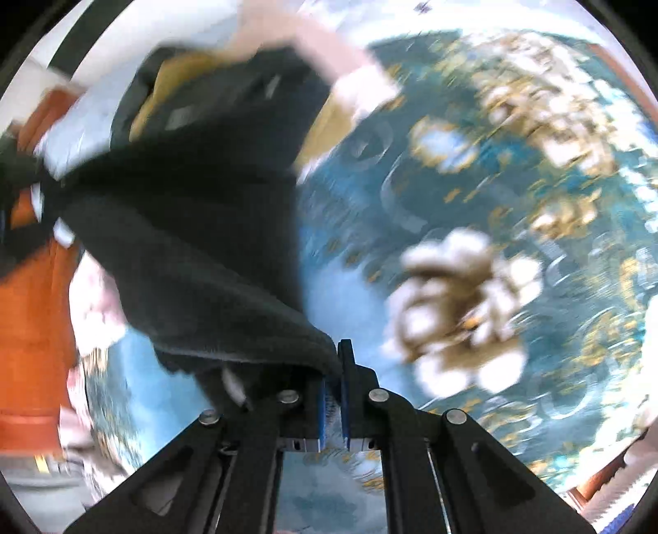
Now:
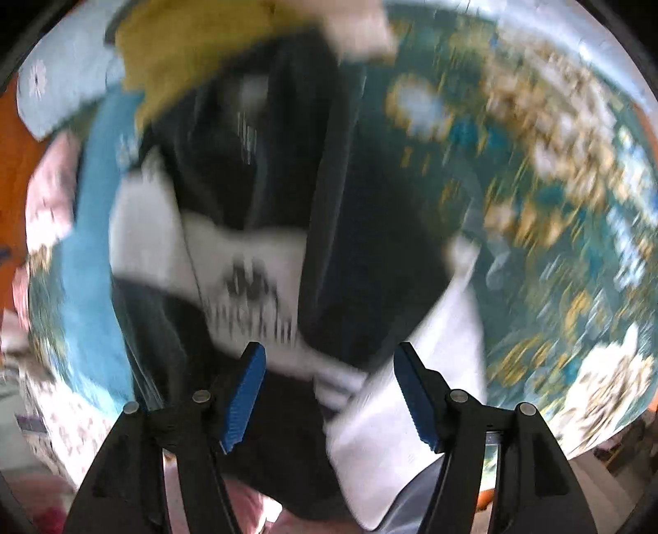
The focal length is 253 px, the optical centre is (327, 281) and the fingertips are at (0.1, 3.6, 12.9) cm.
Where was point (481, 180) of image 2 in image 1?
[516, 192]
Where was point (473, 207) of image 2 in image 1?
[518, 221]
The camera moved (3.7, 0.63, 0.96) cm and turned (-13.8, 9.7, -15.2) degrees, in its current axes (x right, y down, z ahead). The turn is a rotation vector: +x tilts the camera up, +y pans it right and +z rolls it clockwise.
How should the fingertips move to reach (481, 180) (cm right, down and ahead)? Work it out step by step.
Same point in image 1: (516, 192)
Lens distortion: too large to triangulate
Depth by eye ≈ 20.2 cm
Right of the camera ≈ 15.2 cm
Down from the camera ≈ -10.0 cm
Offset = (right, down, depth) - fingertips = (15.2, -10.0, 20.2) - (0.1, 3.6, 12.9) = (15.1, -13.6, 7.3) cm
Would closing now pinch that exact spot? no
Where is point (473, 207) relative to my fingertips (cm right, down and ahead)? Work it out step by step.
Same point in image 1: (518, 221)
Lens distortion: too large to triangulate
Depth by eye ≈ 20.4 cm
Right of the camera ≈ 13.8 cm
Down from the camera ≈ -7.0 cm
Offset = (right, down, depth) - fingertips = (13.8, -7.0, 20.4) - (0.1, 3.6, 12.9) = (13.7, -10.6, 7.5) cm
Would closing now pinch that exact spot? no
